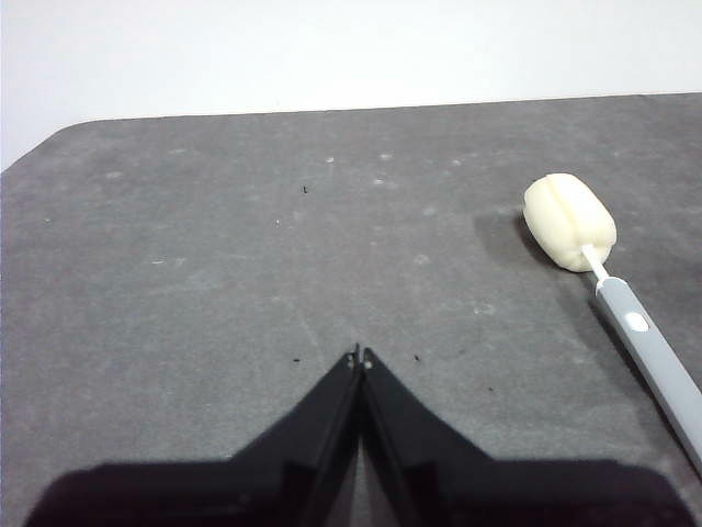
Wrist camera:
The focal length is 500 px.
**Question:** Of the two, the brush and pixel (445, 54), which one is farther back?
**Answer:** pixel (445, 54)

**Question:** Along the viewing direction, how far away is pixel (180, 342)? No need to be exact. Say it as you would aloud.
**Answer:** thirty-one centimetres

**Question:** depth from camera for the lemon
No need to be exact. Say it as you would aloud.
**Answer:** not in this picture

